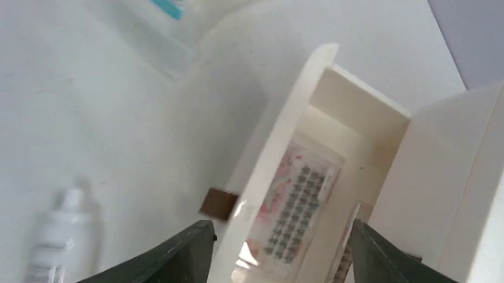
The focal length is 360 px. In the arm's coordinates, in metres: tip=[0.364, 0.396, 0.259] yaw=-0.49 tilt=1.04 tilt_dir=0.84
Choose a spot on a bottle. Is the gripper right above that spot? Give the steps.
Bottle: pixel (62, 259)
Going straight down, the gripper lands at: (236, 228)
Gap right in the picture ≈ -0.115 m
Gap up in the picture ≈ -0.026 m
Picture right, in the arm's axes = (cos(yaw), sin(yaw)) = (cos(-0.49), sin(-0.49)) = (0.882, -0.471)
Picture up, in the arm's axes = (-sin(yaw), cos(yaw)) = (0.471, 0.882)
Move = gap right · picture right + gap up · picture up = -0.115 · (0.882, -0.471) + (-0.026) · (0.471, 0.882) = (-0.114, 0.031) m
Target = tip + move = (0.364, 0.396) + (-0.114, 0.031) = (0.250, 0.427) m
Length of the move = √((-0.114)² + 0.031²) = 0.118 m
Lined up (within 0.02 m)? 0.118 ≥ 0.02, so no
